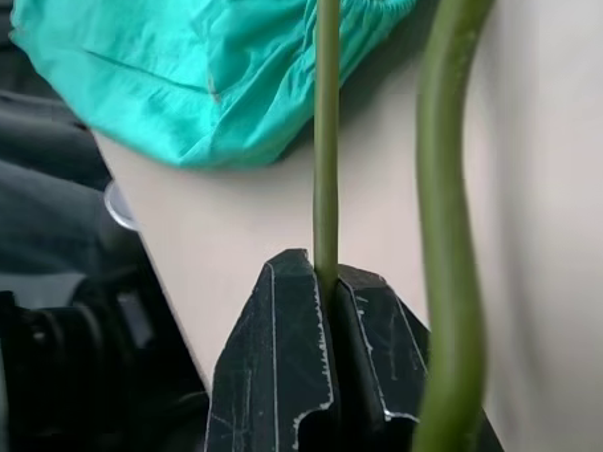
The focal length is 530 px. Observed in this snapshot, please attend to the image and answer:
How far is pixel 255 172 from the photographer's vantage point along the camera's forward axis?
181 mm

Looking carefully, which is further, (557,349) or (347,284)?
(557,349)

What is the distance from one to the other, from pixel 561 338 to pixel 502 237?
28mm

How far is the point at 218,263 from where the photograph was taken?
188mm

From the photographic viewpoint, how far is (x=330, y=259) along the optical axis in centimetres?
8.4

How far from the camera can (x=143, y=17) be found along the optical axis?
217mm

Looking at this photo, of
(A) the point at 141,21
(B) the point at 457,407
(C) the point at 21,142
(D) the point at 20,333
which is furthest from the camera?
(C) the point at 21,142

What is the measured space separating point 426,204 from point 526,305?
8.5cm

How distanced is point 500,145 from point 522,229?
0.02 meters

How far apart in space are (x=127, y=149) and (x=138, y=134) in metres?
0.03

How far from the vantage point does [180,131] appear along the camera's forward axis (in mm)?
195

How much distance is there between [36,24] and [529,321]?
29.9 centimetres

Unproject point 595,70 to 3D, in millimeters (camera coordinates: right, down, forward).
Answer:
(72, -38, 131)

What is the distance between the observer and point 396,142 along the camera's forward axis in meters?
0.16

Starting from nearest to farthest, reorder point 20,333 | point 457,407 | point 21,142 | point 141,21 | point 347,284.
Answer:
point 457,407
point 347,284
point 141,21
point 20,333
point 21,142

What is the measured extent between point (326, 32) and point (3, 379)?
305 millimetres

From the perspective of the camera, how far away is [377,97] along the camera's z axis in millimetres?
164

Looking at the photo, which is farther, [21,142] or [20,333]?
[21,142]

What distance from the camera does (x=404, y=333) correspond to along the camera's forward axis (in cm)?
6.8

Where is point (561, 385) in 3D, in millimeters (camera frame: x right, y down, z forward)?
(61, 37, 125)

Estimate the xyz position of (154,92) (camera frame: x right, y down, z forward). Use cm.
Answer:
(-5.9, -5.4, 21.2)

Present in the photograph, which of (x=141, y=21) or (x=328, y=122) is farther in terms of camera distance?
(x=141, y=21)

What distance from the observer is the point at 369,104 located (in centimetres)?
16.5
